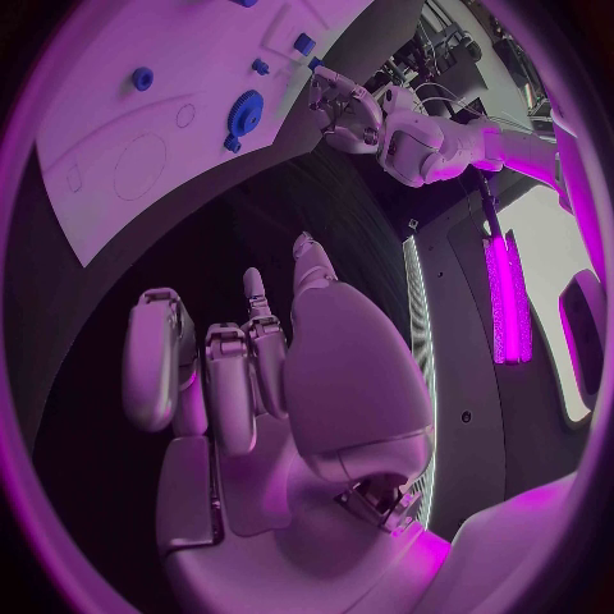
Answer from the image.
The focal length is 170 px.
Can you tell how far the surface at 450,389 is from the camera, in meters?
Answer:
Roughly 0.951 m
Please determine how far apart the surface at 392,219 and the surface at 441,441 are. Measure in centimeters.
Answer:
Roughly 259.4 cm
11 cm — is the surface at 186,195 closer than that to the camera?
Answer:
No
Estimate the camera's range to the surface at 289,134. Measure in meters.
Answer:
Roughly 0.372 m
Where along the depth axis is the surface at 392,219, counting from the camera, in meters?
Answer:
Roughly 2.496 m
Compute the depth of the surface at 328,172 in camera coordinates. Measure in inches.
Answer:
Roughly 57.4 in
